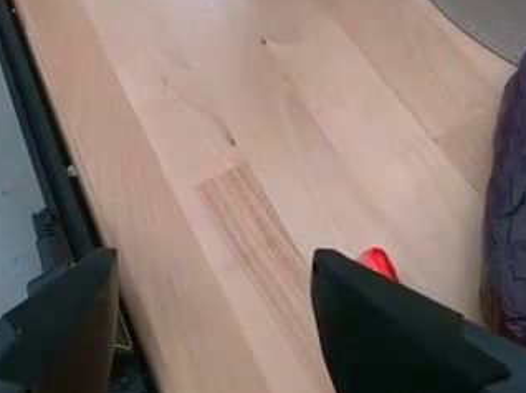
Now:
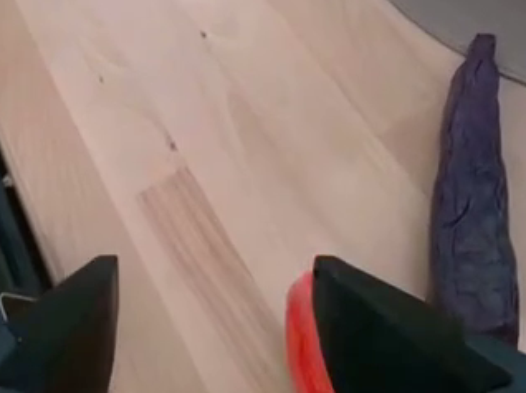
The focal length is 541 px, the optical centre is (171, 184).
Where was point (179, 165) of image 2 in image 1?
[238, 160]
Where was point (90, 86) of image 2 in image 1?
[153, 86]
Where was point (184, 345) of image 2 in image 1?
[240, 327]
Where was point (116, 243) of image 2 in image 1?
[176, 231]
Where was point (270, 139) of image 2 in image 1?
[326, 138]
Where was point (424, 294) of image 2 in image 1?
[476, 280]
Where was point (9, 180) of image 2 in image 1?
[73, 170]
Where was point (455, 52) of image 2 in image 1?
[509, 62]
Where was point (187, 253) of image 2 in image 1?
[244, 241]
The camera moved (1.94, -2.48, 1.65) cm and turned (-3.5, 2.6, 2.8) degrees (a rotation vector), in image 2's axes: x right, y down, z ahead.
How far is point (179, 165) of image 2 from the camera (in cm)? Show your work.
Same point in image 1: (238, 160)
Lens distortion: small
Without the rotation = (238, 160) rotated by (3.5, -2.6, -2.8) degrees = (211, 124)
Shift in y = 124 - 165 = -41 px
Pixels from centre = 124 - 184 = -60 px
Depth = (focal length * move down - pixels from centre * move ahead) / shift = (541 * (-2.48) - (-60) * 1.65) / (-41) = (-1341.68 - (-99)) / (-41) = -1242.68 / (-41) = 30.3 cm
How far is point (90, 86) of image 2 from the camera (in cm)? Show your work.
Same point in image 1: (153, 86)
Lens distortion: small
Without the rotation = (153, 86) rotated by (3.5, -2.6, -2.8) degrees = (122, 53)
Shift in y = 53 - 86 = -33 px
Pixels from centre = 53 - 184 = -131 px
Depth = (focal length * move down - pixels from centre * move ahead) / shift = (541 * (-2.48) - (-131) * 1.65) / (-33) = (-1341.68 - (-216.15)) / (-33) = -1125.53 / (-33) = 34.1 cm
